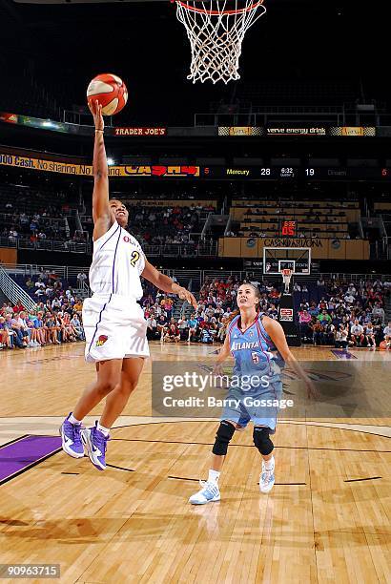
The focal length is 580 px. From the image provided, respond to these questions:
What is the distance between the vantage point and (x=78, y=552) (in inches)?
132

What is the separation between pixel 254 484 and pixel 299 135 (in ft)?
86.6

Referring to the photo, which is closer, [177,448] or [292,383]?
[177,448]

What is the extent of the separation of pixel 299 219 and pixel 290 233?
2.42 metres

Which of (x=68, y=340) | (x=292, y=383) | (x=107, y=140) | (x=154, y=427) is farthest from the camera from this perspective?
(x=107, y=140)

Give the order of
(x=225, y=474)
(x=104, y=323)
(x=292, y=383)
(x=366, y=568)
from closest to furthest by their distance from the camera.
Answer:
(x=366, y=568) < (x=104, y=323) < (x=225, y=474) < (x=292, y=383)

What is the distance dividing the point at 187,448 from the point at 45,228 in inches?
979

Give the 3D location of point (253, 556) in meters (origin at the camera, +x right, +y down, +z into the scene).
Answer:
(0.33, 1.53, 3.35)

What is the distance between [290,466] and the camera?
5469 millimetres

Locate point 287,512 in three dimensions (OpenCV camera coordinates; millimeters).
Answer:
(657, 1576, 4145)

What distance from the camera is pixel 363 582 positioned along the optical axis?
3031 mm

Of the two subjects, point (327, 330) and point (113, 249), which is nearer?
point (113, 249)

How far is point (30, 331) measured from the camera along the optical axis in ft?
61.5

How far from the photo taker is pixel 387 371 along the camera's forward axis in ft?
44.8

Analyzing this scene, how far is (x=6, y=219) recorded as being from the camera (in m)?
28.5

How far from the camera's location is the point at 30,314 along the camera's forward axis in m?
19.7

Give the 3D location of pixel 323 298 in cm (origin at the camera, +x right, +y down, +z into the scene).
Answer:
(527, 25, 2384)

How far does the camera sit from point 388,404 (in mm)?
9195

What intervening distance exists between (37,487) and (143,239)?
24909 millimetres

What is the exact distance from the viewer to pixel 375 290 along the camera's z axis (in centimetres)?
2467

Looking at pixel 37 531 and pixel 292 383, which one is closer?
pixel 37 531

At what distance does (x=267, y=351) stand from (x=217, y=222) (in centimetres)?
2645

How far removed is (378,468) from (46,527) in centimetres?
316
